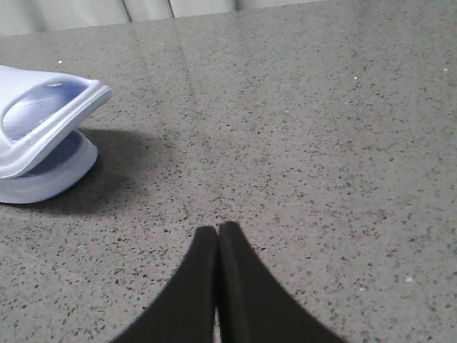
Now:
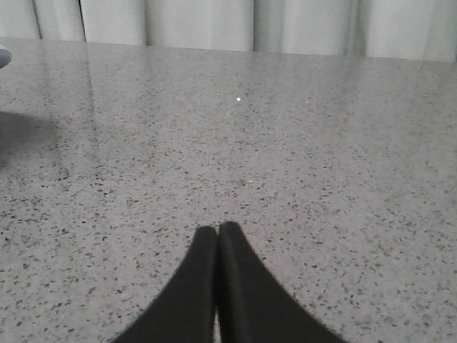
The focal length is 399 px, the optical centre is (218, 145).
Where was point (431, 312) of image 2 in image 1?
out of view
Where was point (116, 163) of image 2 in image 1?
[232, 192]
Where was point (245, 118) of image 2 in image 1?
[369, 107]
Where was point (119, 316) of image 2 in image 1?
out of view
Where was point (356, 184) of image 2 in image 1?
out of view
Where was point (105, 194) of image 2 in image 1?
hidden
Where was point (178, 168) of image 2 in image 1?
[301, 195]
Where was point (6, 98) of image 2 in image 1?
[112, 111]
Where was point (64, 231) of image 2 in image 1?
hidden
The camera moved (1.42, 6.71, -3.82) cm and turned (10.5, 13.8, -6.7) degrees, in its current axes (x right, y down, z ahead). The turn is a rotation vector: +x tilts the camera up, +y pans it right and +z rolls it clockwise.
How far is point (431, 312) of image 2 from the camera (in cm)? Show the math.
In image 1: out of view, so can't triangulate
Depth ≈ 18.8 cm
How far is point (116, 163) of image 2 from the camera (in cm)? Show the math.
In image 1: (232, 192)
Lens distortion: small
Corrected for the turn = (232, 192) rotated by (-10.5, -13.8, 6.7) degrees = (123, 266)
Parallax in y = 266 - 163 = 103 px
Pixels from centre = 266 - 145 = 121 px
Depth = (focal length · move down - pixels from centre · move ahead) / parallax = (399 · 6.71 - 121 · (-3.82)) / 103 = (2677.29 - (-462.22)) / 103 = 3139.51 / 103 = 30.5 cm
